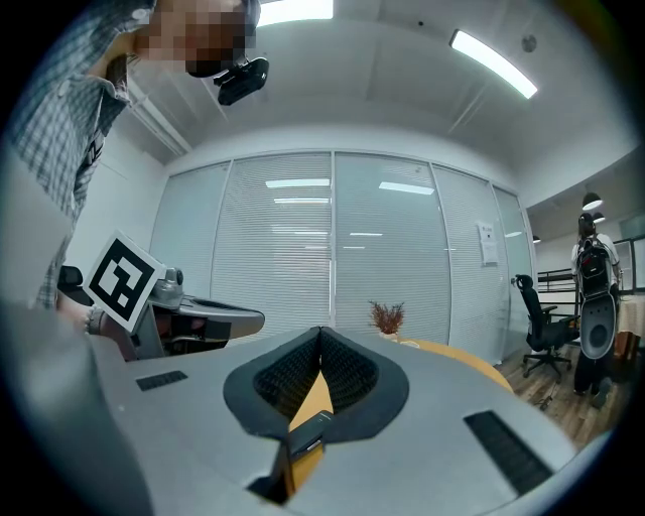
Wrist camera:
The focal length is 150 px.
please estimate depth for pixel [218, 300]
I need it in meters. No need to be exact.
1.12 meters.
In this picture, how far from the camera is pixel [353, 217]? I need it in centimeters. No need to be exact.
121 centimeters.
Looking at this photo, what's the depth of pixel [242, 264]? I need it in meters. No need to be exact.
1.17 meters.
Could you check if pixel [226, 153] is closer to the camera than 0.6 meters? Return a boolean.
False
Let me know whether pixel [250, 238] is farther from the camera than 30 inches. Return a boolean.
True
